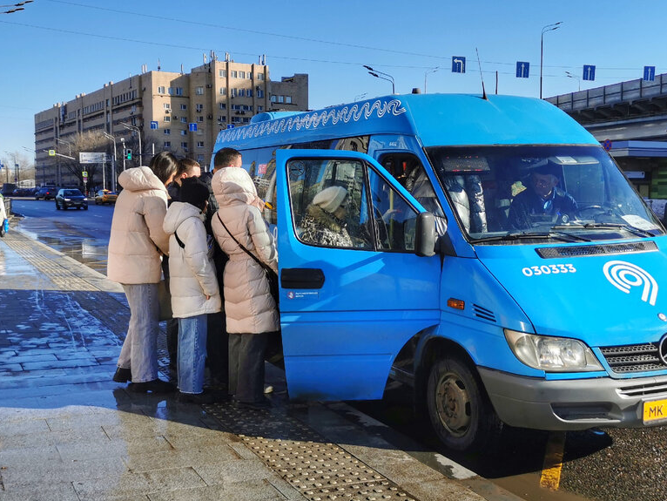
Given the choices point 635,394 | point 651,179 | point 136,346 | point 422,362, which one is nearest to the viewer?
point 635,394

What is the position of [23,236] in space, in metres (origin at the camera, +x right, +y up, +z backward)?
(-10.75, 0.48, -26.56)

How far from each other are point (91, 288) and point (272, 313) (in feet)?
25.4

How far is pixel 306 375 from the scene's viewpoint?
5.28 metres

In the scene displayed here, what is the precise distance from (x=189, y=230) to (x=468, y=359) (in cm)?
227

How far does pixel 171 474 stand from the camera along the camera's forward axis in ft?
14.4

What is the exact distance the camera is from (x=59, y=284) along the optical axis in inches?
515

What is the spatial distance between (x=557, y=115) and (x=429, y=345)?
236 centimetres

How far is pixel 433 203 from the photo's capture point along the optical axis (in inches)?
207

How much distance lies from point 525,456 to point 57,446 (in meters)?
3.03

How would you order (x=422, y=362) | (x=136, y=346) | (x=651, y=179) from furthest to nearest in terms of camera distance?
1. (x=651, y=179)
2. (x=136, y=346)
3. (x=422, y=362)

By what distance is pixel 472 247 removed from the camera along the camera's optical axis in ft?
16.0

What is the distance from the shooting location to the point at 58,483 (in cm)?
422

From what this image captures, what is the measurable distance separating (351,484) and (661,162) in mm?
49414

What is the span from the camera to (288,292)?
5243mm

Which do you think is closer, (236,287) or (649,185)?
(236,287)

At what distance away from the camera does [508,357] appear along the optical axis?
4.41m

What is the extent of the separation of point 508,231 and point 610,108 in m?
53.4

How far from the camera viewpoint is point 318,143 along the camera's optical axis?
729 centimetres

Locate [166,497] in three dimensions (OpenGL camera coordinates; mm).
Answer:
(-874, -1296, -4034)

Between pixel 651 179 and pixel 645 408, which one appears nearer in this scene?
pixel 645 408

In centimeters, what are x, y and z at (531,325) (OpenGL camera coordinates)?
(111, -42, -435)

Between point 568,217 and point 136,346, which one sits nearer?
point 568,217
